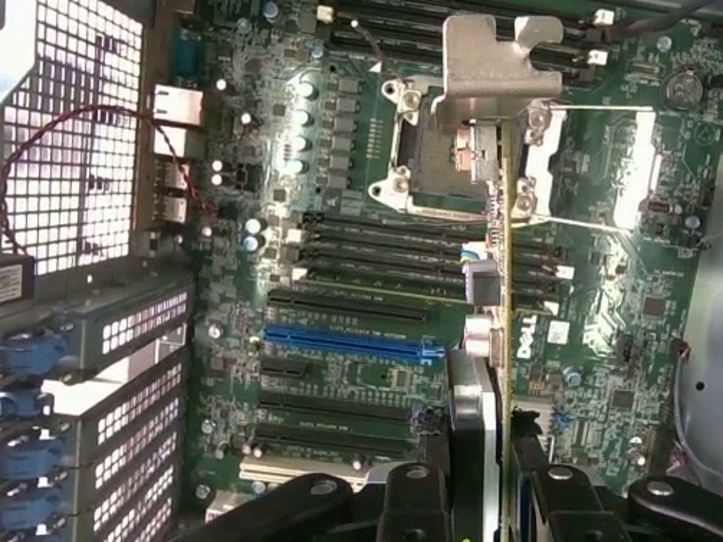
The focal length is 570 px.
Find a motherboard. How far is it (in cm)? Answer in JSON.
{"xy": [338, 233], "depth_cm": 31.6}
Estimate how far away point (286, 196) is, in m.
0.32
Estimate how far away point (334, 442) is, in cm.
33.5
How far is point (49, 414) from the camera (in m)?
0.22
